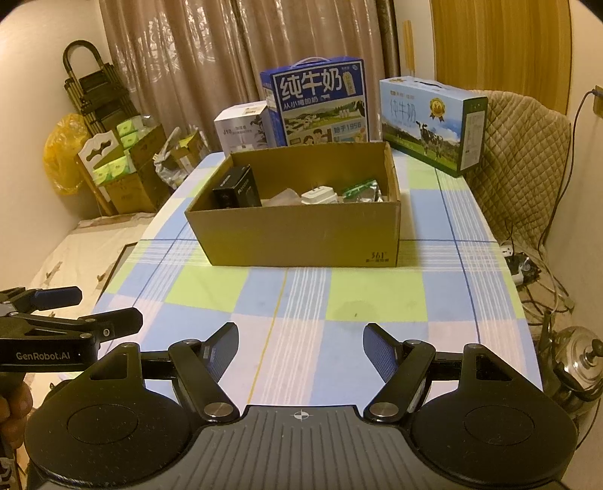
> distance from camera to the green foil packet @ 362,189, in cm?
56.0 centimeters from the camera.
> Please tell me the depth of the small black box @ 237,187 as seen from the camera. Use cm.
It's roughly 47.0 centimeters from the lens.
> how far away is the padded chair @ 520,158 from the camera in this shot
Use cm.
63.6 centimeters, roughly.
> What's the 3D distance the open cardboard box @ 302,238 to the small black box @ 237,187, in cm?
Roughly 15.1 centimeters.
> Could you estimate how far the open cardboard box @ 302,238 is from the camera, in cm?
Roughly 42.5 centimeters from the viewpoint.
